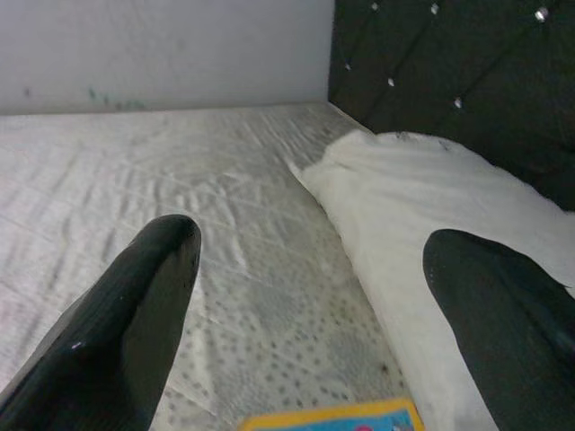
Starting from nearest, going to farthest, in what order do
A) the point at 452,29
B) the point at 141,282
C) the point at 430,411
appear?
the point at 141,282 → the point at 430,411 → the point at 452,29

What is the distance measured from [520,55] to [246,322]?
0.64 meters

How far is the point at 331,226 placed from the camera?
0.68 m

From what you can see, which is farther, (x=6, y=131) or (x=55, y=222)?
(x=6, y=131)

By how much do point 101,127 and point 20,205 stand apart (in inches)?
18.28

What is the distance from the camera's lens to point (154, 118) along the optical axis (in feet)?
3.87

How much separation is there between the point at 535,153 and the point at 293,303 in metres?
0.49

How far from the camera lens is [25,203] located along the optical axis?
708 mm

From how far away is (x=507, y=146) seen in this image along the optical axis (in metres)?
0.68

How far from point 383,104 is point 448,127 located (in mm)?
273

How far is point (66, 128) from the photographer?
1.07m

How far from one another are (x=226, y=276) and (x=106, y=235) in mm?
239

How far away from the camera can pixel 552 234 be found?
39.2 centimetres

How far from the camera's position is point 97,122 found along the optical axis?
3.715 feet

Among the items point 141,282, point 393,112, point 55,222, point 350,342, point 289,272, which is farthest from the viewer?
point 393,112

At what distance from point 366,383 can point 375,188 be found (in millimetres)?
256

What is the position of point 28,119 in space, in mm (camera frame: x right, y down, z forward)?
(-817, -294, 1124)

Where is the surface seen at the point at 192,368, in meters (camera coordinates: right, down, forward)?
(-0.113, 0.175, 0.413)

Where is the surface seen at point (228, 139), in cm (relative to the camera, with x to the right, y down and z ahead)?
(-18.1, -21.4, 104.0)

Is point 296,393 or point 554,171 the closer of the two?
point 296,393

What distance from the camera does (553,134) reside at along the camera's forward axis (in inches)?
23.61

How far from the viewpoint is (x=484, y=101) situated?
0.72m

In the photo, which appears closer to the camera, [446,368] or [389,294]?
[446,368]
